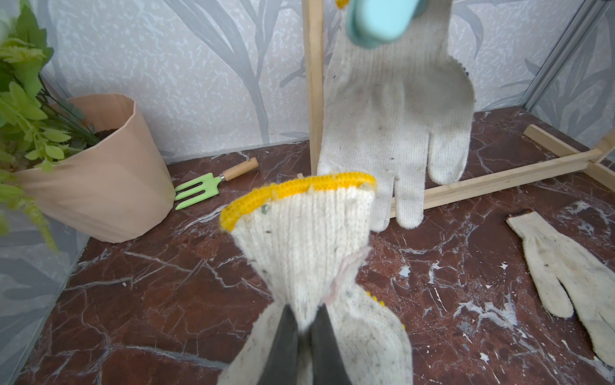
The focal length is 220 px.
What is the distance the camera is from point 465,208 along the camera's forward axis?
419mm

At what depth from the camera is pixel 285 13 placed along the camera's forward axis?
42.4cm

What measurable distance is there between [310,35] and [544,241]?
1.526 feet

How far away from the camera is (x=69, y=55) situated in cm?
39.4

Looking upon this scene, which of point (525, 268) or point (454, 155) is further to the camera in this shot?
point (525, 268)

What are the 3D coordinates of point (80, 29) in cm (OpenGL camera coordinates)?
(-39.6, 26.6, -37.4)

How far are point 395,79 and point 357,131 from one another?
1.75 inches

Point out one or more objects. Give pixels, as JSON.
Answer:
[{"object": "held glove", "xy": [300, 233]}]

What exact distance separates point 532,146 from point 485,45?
0.264 metres

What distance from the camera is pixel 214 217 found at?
0.426 m

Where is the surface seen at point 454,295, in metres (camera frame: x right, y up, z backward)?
(0.215, -0.141, -0.317)

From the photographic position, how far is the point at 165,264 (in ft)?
1.206

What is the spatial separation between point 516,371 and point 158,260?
0.526m

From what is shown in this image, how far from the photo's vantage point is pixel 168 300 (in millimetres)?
330

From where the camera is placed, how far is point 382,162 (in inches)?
7.45

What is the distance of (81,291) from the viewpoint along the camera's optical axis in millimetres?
344

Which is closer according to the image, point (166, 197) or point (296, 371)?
point (296, 371)

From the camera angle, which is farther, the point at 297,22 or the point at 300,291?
the point at 297,22
